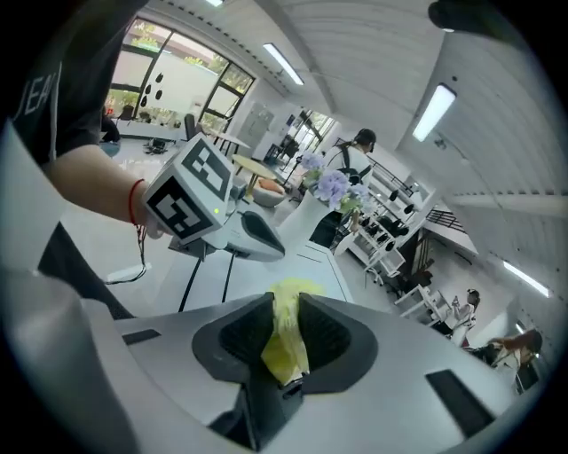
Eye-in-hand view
**Question:** Which one is farther, camera-wise: the surface at (178, 136) or the cloth at pixel (285, 341)?
**Answer:** the surface at (178, 136)

**Question:** What is the depth value of the surface at (382, 224)?
**Answer:** about 8.7ft

**Question:** Depth reading at the surface at (387, 244)?
**Answer:** about 8.5ft

**Question:** In terms of distance to the camera, which is greater: the surface at (318, 307) or the surface at (250, 138)?
**Answer:** the surface at (250, 138)

**Question:** Tell me whether the surface at (335, 196) is closer to the camera than the surface at (294, 190). Write 1 for yes and 0 for no.
**Answer:** 1

